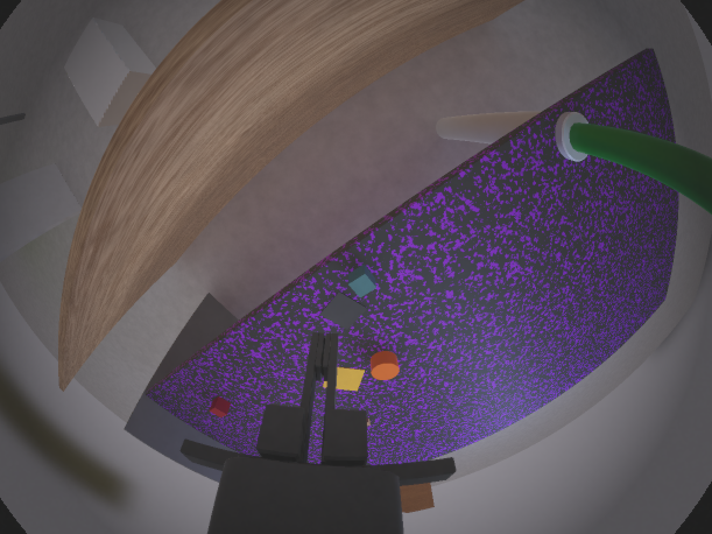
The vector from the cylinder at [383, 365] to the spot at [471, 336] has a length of 20.1 centimeters.
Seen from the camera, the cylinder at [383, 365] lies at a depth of 50.0 centimeters.
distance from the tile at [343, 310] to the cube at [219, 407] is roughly 49.7 centimeters
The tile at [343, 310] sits 47.0 centimeters from the camera.
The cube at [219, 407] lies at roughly 59.7 centimeters from the camera.
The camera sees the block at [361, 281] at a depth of 40.7 centimeters.
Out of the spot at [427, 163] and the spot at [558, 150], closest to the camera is the spot at [558, 150].
